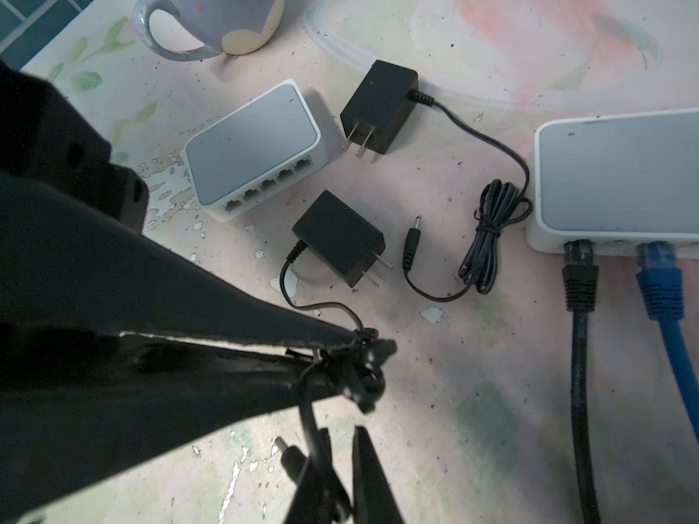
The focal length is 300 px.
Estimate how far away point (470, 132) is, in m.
0.21
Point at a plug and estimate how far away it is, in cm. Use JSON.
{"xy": [378, 108], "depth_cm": 20.2}
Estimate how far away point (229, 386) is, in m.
0.06
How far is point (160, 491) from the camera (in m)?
0.19
